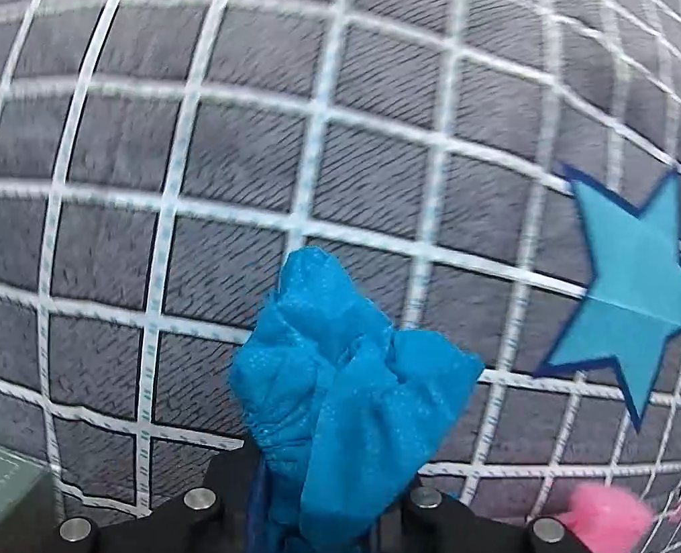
Determine whether the spot at (272, 396) is located at a distance greater than 0.14 m from the camera. Answer yes or no.
no

From the camera, how far is the crumpled blue cloth at (341, 389) (m)? Answer in a sentence.
Its depth is about 0.088 m.

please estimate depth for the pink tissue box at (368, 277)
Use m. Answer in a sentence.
The camera can't see the pink tissue box from here.

What's the z-distance of the spot at (494, 378) from the camera (m)? Answer in a sentence.
The spot at (494, 378) sits about 0.133 m away.

